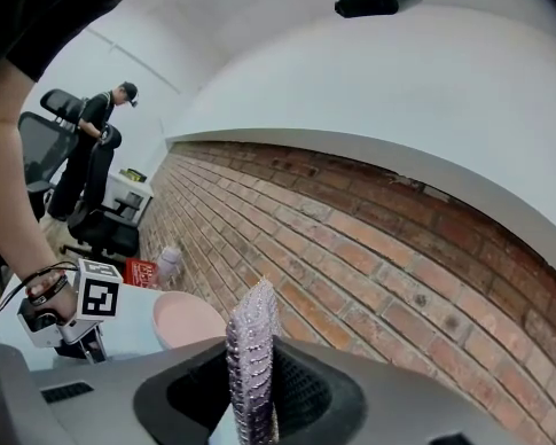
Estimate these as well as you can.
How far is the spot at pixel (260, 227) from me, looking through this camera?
Around 61.1 centimeters.
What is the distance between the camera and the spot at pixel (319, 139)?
Maybe 50.5 centimeters.
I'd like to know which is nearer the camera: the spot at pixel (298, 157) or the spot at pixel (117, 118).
The spot at pixel (298, 157) is nearer the lens.
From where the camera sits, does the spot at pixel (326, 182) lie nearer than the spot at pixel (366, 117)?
Nope.
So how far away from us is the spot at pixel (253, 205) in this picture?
The depth is 68.2 centimeters.
